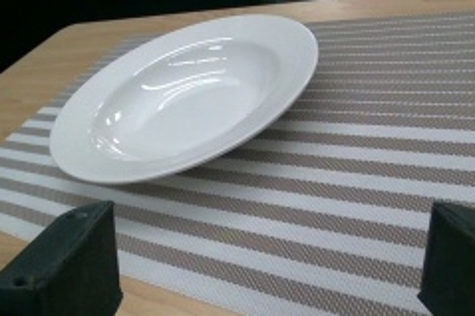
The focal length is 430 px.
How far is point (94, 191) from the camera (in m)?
0.325
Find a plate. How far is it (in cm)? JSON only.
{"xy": [191, 94], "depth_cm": 36.9}
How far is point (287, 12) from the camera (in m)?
0.447
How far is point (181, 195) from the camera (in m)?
0.289
